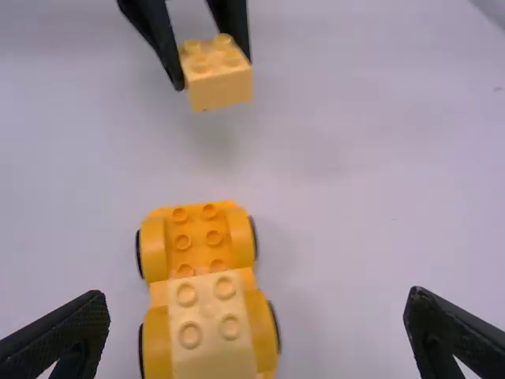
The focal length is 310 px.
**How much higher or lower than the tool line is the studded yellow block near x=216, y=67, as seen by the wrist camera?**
6.2 cm up

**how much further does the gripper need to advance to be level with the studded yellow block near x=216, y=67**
8.6 cm

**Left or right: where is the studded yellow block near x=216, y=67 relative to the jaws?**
left

